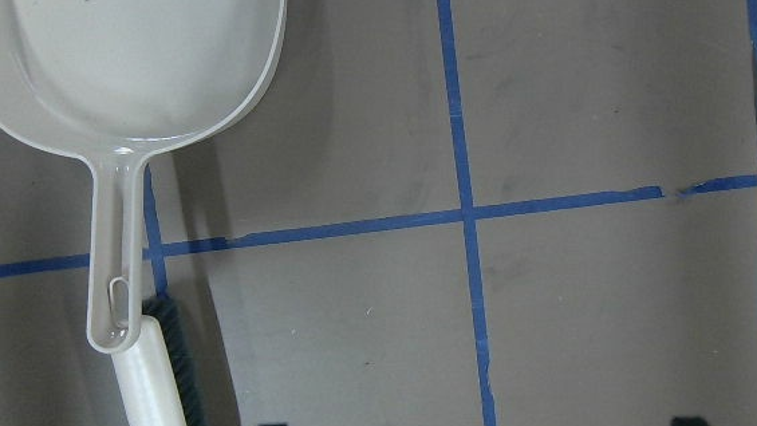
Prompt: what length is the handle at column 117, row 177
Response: 12.7 cm

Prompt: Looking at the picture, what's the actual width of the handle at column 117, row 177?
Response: 3.1 cm

